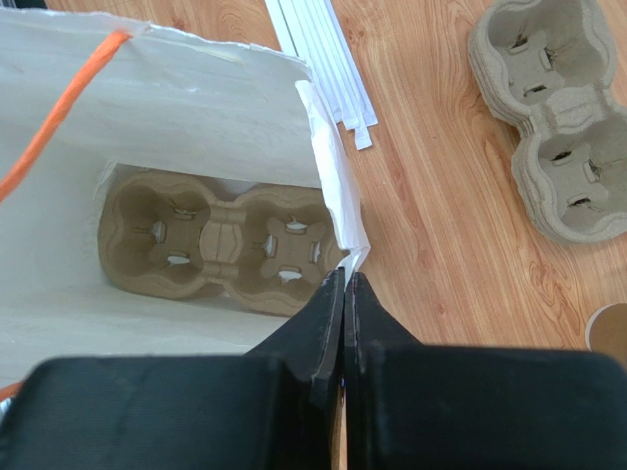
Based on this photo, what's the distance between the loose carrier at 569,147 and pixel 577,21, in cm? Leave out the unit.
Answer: 10.3
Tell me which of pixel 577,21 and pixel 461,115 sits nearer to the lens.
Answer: pixel 577,21
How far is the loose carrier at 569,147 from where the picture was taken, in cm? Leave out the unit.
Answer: 35.2
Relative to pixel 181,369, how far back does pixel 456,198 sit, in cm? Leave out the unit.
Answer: 36.1
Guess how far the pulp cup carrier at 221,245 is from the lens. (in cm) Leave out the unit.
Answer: 36.5
